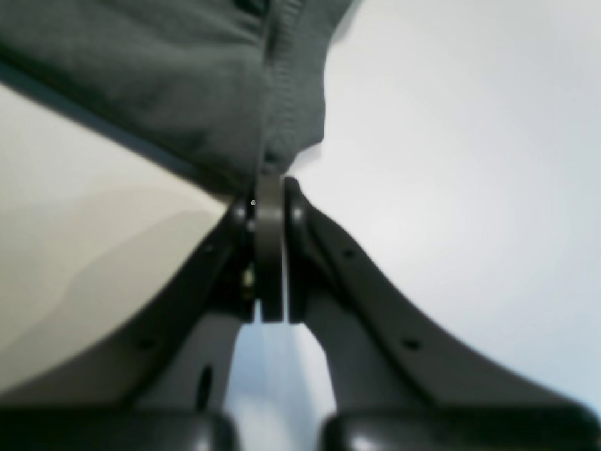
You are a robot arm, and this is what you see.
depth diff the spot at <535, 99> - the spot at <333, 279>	9.1 inches.
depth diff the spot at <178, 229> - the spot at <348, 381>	1.6 inches.
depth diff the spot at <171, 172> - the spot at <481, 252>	-4.5 inches.
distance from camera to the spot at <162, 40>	4.8 inches.
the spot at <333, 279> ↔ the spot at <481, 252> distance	7.5 inches.
